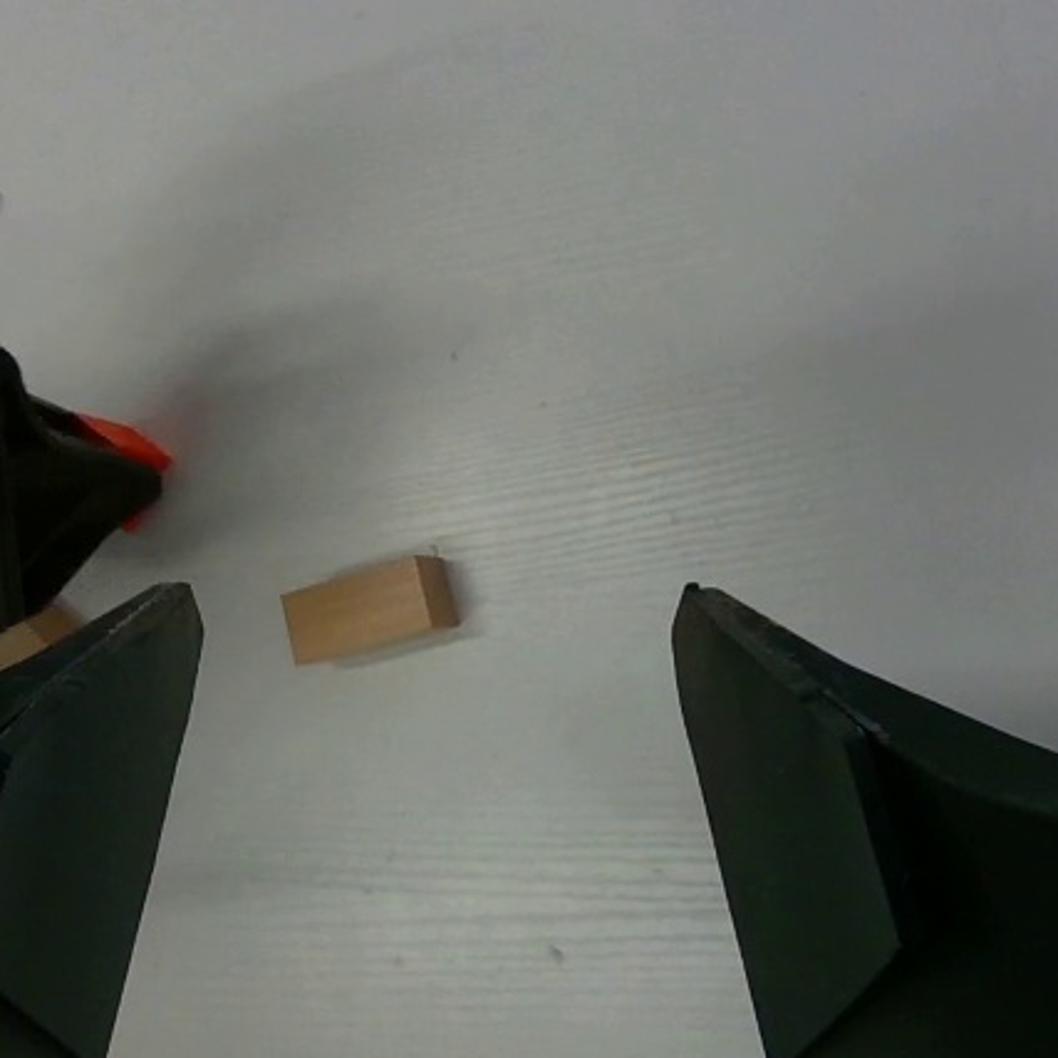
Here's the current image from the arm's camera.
What does the wood block at (397, 600) measure across? I need it in cm. Reply in plain English.
Answer:
It measures about 2.3 cm.
The wood block at (397, 600) length? I need it in cm. Reply in plain English.
Answer:
It measures roughly 5.3 cm.
